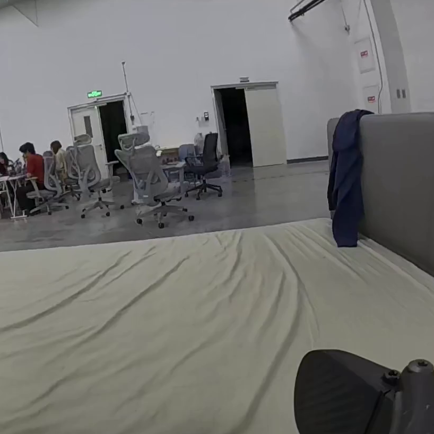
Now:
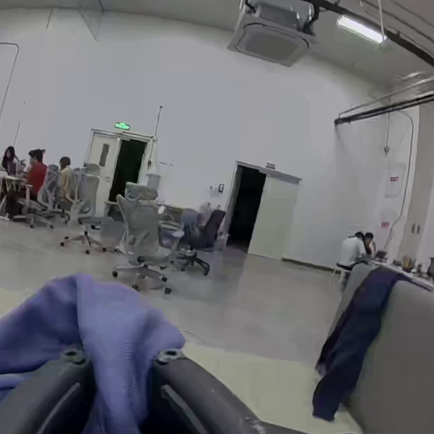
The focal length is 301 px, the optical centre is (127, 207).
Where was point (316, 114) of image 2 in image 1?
[268, 18]
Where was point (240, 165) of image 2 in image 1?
[216, 89]
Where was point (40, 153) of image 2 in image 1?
[29, 146]
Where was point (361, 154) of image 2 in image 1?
[324, 40]
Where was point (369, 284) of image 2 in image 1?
[340, 127]
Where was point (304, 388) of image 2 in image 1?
[324, 232]
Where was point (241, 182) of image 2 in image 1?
[223, 105]
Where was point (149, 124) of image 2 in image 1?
[119, 83]
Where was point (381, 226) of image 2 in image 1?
[368, 101]
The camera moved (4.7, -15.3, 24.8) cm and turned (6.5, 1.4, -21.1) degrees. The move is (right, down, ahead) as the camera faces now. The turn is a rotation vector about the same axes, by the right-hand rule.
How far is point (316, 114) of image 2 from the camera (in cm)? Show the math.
Same point in image 1: (268, 18)
Lens distortion: too large to triangulate
Depth by eye ~ 634.6 cm
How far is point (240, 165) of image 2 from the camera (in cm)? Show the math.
Same point in image 1: (216, 89)
Lens distortion: too large to triangulate
Depth by eye ~ 681.4 cm
